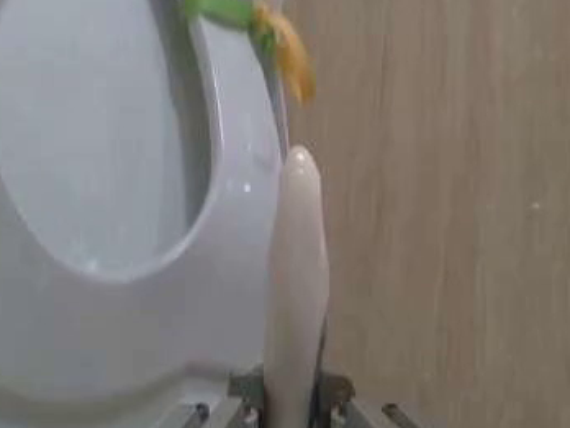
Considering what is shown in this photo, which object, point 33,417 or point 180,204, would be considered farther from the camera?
point 180,204

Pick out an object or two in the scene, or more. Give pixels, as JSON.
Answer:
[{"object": "white handle", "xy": [297, 269]}]

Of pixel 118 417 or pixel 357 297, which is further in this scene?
pixel 357 297

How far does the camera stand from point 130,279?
15.63 inches

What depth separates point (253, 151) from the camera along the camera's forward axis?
493 mm

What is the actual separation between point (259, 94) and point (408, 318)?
0.339m

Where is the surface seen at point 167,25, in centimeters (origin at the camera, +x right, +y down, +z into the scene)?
(-11.9, -14.2, 53.0)

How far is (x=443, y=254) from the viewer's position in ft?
2.351

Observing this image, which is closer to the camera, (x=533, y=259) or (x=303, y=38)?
(x=533, y=259)

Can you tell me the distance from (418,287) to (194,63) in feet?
1.287

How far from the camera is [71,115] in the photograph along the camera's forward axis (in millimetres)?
450

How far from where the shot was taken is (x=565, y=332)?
59.0 centimetres

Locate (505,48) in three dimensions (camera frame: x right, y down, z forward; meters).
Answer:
(0.295, -0.167, 0.724)

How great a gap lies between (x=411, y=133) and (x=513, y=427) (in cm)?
34.1

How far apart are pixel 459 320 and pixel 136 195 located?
0.425 m

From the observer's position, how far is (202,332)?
1.472ft

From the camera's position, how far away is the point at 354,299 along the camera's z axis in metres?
0.795

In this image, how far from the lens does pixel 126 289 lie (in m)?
0.396
